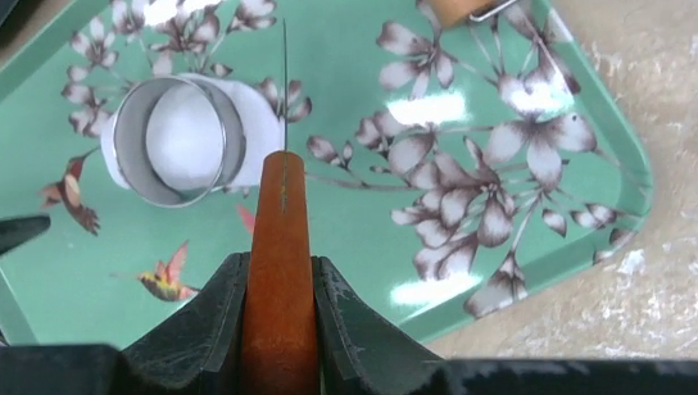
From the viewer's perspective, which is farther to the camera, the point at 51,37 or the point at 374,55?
the point at 51,37

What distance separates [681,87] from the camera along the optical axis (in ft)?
0.984

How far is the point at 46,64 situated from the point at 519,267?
14.15 inches

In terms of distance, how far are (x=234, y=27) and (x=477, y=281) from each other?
0.219 meters

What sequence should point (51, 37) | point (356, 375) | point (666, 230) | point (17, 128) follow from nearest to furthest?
point (356, 375)
point (666, 230)
point (51, 37)
point (17, 128)

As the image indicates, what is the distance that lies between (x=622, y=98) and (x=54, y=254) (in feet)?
1.325

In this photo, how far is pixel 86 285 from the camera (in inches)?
16.30

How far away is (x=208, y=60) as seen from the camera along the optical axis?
0.360 meters

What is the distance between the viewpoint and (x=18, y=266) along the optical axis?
43.0 centimetres

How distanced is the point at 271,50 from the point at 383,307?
0.580 ft

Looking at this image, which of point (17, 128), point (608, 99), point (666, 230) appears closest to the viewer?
point (608, 99)

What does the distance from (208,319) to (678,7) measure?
299 millimetres

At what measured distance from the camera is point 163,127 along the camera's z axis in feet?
1.221

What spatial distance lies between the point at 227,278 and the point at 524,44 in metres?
0.251

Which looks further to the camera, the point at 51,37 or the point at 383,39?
the point at 51,37

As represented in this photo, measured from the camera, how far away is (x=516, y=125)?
0.320 m

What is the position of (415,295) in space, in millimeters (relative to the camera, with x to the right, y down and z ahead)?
(39, 60, 351)

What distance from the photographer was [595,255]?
0.309 metres

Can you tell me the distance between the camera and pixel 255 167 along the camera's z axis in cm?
35.9

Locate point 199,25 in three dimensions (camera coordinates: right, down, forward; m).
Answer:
(-0.100, -0.115, 0.358)

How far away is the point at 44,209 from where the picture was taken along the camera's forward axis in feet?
1.361

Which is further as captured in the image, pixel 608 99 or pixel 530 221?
pixel 530 221

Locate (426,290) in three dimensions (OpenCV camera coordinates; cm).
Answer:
(4.6, 5.6, 34.9)
